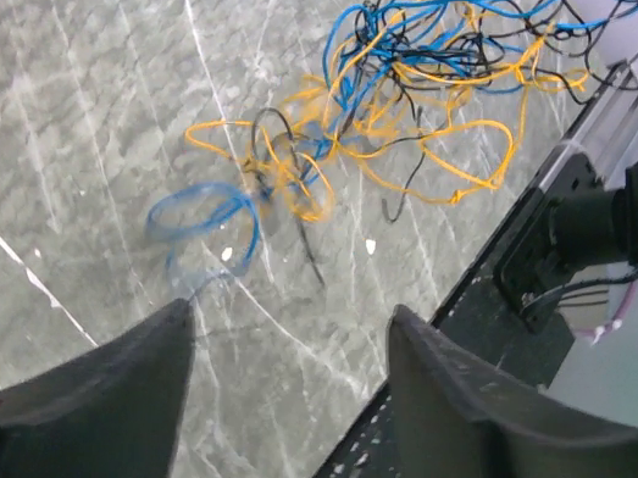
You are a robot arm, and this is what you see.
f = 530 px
Query: What is the depth value of pixel (404, 139)? Answer in cm. A rough figure will do.
Result: 40 centimetres.
Query: Which lies at the greater depth: pixel (239, 29) or pixel (566, 146)?
Result: Pixel (566, 146).
Query: need distance pixel (3, 92) to pixel (156, 318)
Answer in cm. A rough figure will do.
Result: 19 centimetres.
Query: Can you measure pixel (584, 74) to pixel (566, 146)? Answer in cm. A rough figure will do.
Result: 11 centimetres.
Query: Am I right that pixel (584, 74) is closer to the camera than pixel (3, 92), or not? Write 1 for yes and 0 for no.
Result: 0
Query: Length of the straight line joining pixel (239, 29) and pixel (404, 139)? Answer in cm. A rough figure will do.
Result: 14 centimetres.
Query: At what distance from the camera does pixel (627, 137) appear? Answer in cm. A rough figure will do.
Result: 61 centimetres.
Query: Can you tell how far pixel (156, 318) is from the camera? Answer in cm. A rough figure will do.
Result: 12 centimetres.
